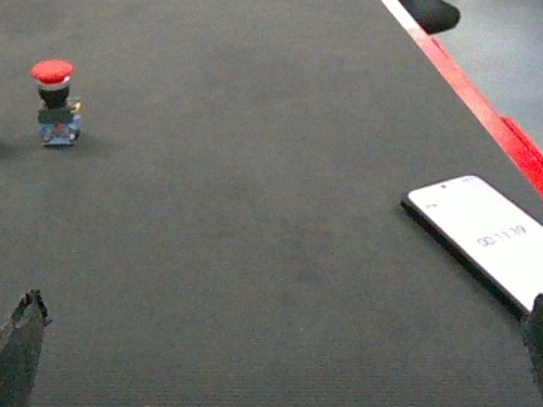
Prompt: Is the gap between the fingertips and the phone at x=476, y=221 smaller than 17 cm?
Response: No

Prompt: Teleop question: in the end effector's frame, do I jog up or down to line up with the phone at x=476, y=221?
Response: Down

